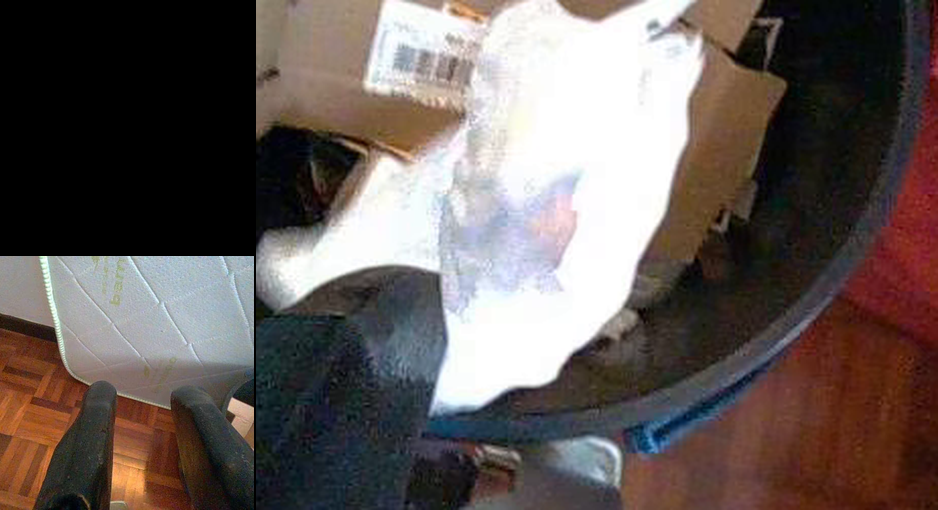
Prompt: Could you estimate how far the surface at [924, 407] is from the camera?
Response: around 0.619 m

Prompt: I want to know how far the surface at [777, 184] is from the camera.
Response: around 0.384 m

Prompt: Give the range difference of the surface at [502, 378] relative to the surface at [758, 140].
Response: around -0.103 m

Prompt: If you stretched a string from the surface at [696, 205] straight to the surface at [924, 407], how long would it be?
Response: around 0.338 m

